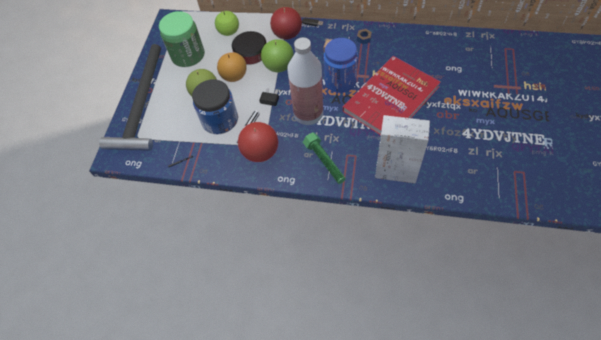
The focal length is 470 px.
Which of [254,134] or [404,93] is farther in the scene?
[404,93]

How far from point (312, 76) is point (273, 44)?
0.208 m

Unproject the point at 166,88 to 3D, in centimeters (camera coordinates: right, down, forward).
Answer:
(-31.9, -19.5, 112.2)

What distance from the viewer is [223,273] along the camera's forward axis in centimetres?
153.9

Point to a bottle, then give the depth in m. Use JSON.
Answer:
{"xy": [305, 83], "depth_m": 0.925}

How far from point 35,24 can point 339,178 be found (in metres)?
1.953

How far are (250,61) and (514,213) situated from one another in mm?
669

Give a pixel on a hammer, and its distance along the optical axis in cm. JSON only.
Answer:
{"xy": [136, 111], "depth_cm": 106.4}

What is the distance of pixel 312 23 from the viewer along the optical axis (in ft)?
3.899

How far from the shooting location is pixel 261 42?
112.7cm

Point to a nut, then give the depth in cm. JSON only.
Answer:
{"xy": [363, 39], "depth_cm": 113.8}

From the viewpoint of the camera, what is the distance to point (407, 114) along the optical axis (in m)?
1.018

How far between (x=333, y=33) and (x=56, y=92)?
53.98 inches

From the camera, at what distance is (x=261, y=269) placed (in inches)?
60.54

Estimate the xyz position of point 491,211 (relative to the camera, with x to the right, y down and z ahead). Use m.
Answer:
(0.369, 0.080, 0.912)

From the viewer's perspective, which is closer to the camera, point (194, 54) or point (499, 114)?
point (499, 114)

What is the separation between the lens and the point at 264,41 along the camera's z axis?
44.46 inches

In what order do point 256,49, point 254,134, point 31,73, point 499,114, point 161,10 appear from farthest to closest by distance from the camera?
1. point 31,73
2. point 161,10
3. point 256,49
4. point 499,114
5. point 254,134

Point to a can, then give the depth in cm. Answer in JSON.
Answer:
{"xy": [249, 46], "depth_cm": 112.4}

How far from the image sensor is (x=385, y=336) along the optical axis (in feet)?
4.618

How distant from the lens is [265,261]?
155.1cm
